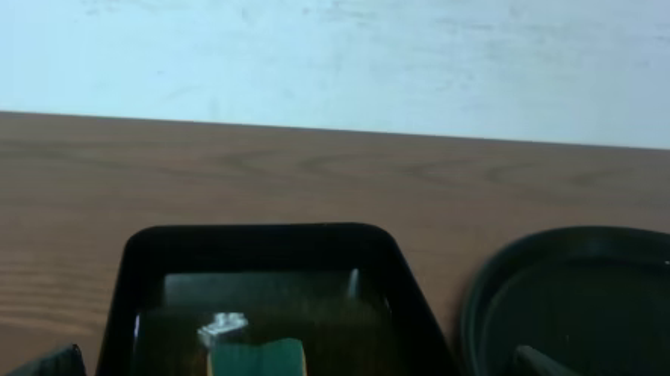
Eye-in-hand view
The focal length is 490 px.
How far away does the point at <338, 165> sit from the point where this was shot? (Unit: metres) 0.542 m
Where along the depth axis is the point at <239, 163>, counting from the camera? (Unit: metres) 0.519 m
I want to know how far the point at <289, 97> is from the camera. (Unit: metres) 0.591 m
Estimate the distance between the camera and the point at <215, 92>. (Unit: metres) 0.580 m
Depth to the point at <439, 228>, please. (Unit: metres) 0.454 m
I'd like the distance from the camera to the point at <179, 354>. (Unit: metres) 0.289 m
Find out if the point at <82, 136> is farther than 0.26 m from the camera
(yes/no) yes
